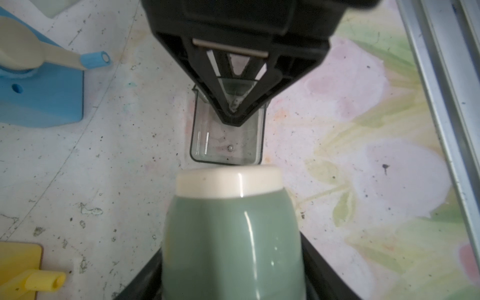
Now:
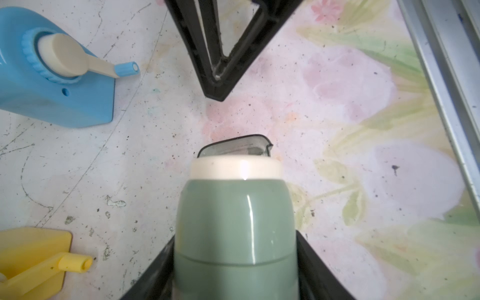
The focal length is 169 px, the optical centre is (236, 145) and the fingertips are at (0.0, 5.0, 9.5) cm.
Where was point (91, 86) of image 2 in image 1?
[52, 80]
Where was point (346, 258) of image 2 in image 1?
[335, 259]
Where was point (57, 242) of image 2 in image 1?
[24, 257]
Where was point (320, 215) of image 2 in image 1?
[310, 217]
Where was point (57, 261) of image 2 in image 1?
[24, 281]
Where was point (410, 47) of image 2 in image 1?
[404, 40]
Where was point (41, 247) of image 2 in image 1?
[6, 263]
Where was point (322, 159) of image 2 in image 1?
[313, 158]
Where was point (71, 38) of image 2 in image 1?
[19, 23]
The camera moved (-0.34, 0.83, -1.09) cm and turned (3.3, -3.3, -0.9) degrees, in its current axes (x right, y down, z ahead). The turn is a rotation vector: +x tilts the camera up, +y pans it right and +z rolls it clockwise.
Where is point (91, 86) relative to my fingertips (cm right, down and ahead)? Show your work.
Same point in image 1: (52, 80)
Lens distortion: small, but non-square pixels can throw off triangulation
Estimated depth: about 15.1 cm
Right of the camera: about -13.0 cm
Down from the camera: about -5.0 cm
Offset = (right, down, depth) - fingertips = (-13.0, -5.0, 15.1) - (0.0, 5.0, 9.5) = (-13.0, -10.0, 5.6) cm
Would the fingertips close on that exact spot? no
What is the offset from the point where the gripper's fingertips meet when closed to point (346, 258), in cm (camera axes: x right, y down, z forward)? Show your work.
Same point in image 1: (335, 259)
Lens distortion: small
Without the rotation = (335, 259) rotated by (-3.3, 3.3, 0.9) degrees = (351, 280)
Disparity in y = 280 - 258 = 22 px
Pixels from centre = 280 - 145 = 135 px
Depth = (focal length * move down - pixels from centre * move ahead) / disparity = (169 * 0.83 - 135 * (-1.09)) / 22 = (140.27 - (-147.15)) / 22 = 287.42 / 22 = 13.1 cm
Right of the camera: about 8.6 cm
Down from the camera: about 8.3 cm
Offset = (right, down, depth) - fingertips = (8.6, 8.3, 13.1) - (0.0, 5.0, 9.5) = (8.6, 3.3, 3.6) cm
Would the fingertips close on that exact spot? no
